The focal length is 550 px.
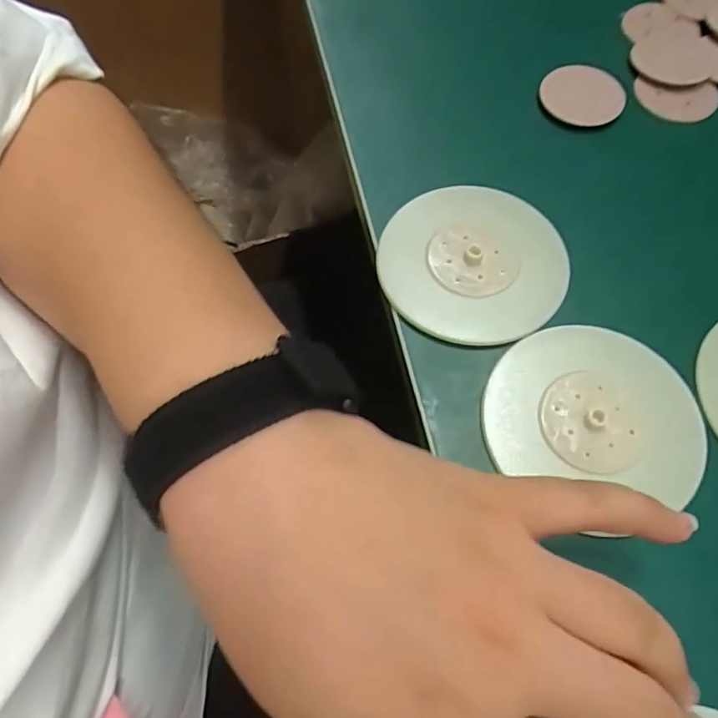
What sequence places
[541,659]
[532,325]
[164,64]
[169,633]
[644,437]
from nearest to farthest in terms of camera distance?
[541,659] → [644,437] → [532,325] → [169,633] → [164,64]

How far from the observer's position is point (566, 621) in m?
0.152

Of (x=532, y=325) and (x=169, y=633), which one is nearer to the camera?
(x=532, y=325)

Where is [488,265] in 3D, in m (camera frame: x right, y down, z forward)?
(0.059, -0.043, 0.252)

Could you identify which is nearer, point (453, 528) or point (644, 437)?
point (453, 528)

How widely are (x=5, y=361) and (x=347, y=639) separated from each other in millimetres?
135

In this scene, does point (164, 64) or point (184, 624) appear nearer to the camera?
point (184, 624)

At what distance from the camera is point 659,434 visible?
217 millimetres

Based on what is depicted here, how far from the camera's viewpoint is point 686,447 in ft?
0.700

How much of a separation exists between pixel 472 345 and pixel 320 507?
0.122 metres

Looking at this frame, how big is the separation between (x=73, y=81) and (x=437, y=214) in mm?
170

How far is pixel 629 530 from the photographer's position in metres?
0.171

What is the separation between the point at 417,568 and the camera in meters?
0.144

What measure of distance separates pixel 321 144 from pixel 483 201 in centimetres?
58.3

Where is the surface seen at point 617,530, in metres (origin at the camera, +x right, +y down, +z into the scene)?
(0.079, 0.053, 0.170)

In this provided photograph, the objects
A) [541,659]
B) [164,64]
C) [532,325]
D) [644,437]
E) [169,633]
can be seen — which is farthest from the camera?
[164,64]

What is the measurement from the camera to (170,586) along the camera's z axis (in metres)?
0.277

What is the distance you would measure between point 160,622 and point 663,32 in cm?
41.6

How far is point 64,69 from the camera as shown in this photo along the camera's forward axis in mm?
232

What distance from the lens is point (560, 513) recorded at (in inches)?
6.52

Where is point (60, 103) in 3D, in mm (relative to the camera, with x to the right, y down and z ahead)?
(-122, -104, 226)

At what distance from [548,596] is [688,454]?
0.098 metres

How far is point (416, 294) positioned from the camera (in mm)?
251
